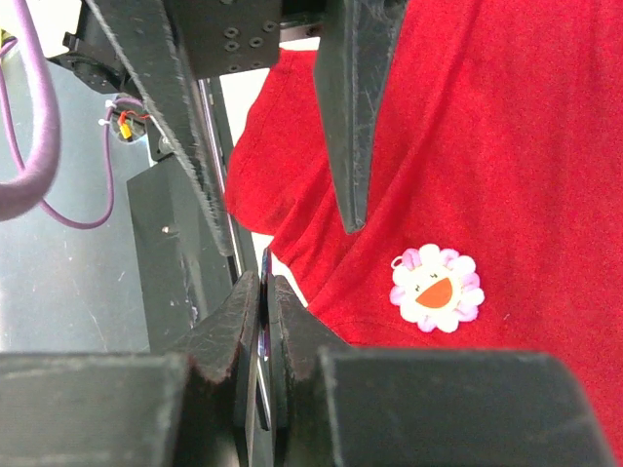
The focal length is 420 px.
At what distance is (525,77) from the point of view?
0.337 m

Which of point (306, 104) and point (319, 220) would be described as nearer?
point (319, 220)

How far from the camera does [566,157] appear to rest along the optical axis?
32.0 cm

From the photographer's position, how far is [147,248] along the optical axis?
0.499 m

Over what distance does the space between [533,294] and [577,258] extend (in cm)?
3.7

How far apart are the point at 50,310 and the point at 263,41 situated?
58.0cm

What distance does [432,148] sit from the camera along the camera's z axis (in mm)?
360

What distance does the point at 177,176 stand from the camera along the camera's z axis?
489 millimetres

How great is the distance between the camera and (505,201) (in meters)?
0.333

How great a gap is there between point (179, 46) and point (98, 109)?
1.761 feet

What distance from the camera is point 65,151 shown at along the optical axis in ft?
1.980

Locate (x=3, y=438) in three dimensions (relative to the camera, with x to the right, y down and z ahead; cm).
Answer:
(-2.2, 1.4, 2.8)

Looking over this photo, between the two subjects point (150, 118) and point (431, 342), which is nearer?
point (431, 342)

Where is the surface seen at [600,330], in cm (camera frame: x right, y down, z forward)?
(19.1, 6.5, 29.9)

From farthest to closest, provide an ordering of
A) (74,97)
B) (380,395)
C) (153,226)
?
1. (74,97)
2. (153,226)
3. (380,395)

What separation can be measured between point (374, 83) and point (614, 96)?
262mm

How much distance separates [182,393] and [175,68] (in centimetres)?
10.9

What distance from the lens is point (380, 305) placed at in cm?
36.2

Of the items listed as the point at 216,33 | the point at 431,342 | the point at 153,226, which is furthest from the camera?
the point at 153,226

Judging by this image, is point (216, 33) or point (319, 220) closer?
point (216, 33)

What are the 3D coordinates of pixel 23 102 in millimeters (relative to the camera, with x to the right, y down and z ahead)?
(-490, -223, 672)

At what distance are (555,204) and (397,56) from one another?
0.585 ft

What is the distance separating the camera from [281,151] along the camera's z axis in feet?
1.408
